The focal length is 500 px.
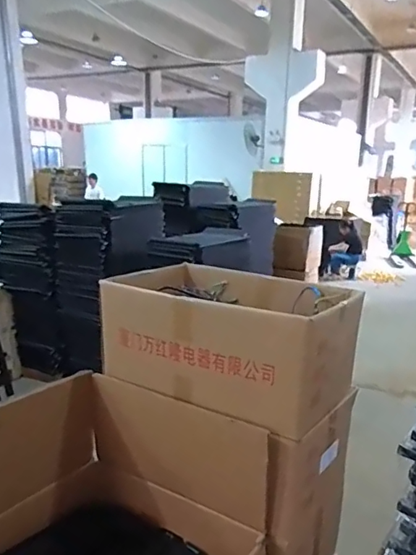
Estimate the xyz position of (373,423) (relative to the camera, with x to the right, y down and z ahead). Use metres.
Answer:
(0.935, 0.835, 2.686)

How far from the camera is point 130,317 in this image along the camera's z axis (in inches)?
46.08

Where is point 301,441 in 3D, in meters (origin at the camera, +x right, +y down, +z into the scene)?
(0.196, 0.345, 0.989)

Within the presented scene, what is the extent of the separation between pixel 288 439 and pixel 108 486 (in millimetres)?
570

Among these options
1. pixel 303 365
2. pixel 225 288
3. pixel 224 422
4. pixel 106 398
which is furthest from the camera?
pixel 225 288

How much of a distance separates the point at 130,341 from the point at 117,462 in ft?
1.18

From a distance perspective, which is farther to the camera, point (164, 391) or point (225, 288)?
point (225, 288)

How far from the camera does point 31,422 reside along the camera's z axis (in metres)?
1.13

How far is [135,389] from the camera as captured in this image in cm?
121.3

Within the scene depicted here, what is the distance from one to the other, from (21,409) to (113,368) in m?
0.24

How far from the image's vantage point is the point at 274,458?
978 mm

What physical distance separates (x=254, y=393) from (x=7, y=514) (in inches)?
25.54

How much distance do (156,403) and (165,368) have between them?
0.335ft

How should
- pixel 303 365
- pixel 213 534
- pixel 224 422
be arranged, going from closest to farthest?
pixel 303 365 → pixel 224 422 → pixel 213 534

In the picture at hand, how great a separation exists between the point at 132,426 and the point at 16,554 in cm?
38.3

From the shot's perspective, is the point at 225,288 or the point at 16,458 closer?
the point at 16,458

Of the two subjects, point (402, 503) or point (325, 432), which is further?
point (402, 503)

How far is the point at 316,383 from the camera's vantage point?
1022 millimetres

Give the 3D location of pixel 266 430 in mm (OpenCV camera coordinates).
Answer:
(121, 318, 982)

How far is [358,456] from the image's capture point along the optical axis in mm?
2666

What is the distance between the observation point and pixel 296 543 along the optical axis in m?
1.04

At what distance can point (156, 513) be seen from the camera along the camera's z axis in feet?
4.02

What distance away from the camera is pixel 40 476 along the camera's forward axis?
1.18 metres
